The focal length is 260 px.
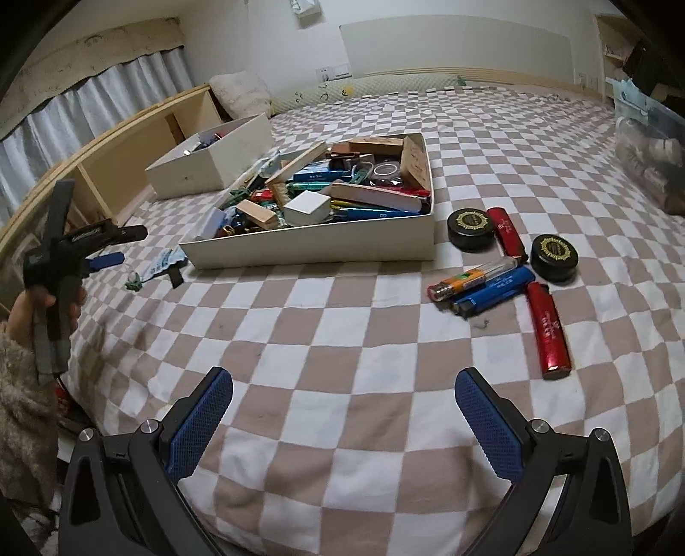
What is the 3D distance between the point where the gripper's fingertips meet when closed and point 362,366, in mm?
48

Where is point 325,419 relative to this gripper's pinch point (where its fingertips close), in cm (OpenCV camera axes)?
(-1.3, 4.1, 2.2)

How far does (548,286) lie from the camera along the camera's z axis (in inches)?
6.58

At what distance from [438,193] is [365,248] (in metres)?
0.148

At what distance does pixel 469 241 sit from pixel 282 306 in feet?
0.595

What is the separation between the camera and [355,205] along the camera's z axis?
251mm

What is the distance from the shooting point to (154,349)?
230 millimetres

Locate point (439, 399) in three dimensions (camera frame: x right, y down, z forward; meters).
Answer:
(0.057, 0.063, 0.143)

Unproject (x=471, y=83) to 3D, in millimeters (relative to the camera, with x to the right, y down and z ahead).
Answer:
(574, -959, 807)

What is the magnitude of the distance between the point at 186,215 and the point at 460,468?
0.609 metres

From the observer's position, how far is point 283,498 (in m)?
0.118

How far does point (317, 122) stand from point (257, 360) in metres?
0.828

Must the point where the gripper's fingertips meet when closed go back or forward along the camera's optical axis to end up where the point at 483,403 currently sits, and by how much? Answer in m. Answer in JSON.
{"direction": "back", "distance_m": 0.048}

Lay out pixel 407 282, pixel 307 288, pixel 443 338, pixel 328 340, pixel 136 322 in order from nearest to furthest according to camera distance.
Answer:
pixel 443 338
pixel 328 340
pixel 407 282
pixel 307 288
pixel 136 322

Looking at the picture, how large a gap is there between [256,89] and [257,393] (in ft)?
4.274

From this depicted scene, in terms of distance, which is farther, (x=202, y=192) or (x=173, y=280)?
(x=202, y=192)

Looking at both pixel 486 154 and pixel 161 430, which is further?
pixel 486 154

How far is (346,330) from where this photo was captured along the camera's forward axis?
0.200 metres

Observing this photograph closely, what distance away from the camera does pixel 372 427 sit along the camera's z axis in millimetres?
141

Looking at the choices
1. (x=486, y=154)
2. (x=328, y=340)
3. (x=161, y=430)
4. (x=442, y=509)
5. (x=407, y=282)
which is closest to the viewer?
(x=161, y=430)

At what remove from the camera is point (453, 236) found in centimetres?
23.2

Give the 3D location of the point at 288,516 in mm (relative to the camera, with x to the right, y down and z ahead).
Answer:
(-33, 129, 110)

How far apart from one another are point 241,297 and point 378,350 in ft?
0.514

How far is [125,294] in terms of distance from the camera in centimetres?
32.4

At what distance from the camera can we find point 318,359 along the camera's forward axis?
18.6 centimetres

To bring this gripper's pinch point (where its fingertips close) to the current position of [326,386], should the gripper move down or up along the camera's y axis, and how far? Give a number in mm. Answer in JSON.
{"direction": "down", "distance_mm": 25}

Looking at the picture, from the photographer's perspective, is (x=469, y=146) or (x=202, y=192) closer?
(x=469, y=146)
